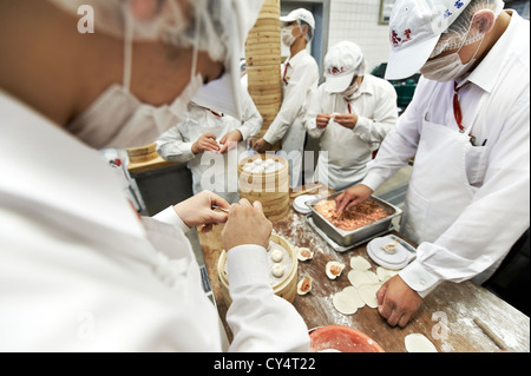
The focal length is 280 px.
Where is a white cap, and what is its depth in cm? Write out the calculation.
Position in the image: (342, 66)
Edge pixels: (330, 92), (353, 43)
Size in the image = √((353 − 330)² + (92 − 43)²) = 54 px
Physical size ≈ 25.2 cm
Distance = focal length × physical size / size in the image = 280 × 25.2 / 54 = 130.7 cm
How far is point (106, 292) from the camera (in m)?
0.28
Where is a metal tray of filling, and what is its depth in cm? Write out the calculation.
Position in the image: (358, 232)
Edge pixels: (314, 223), (401, 213)
Size in the image = √((401 − 314)² + (223 − 213)²) = 88 px
Physical size ≈ 27.3 cm
Distance = focal length × physical size / size in the image = 280 × 27.3 / 88 = 86.9 cm
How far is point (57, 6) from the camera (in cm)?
29.2
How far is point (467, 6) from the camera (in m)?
0.52
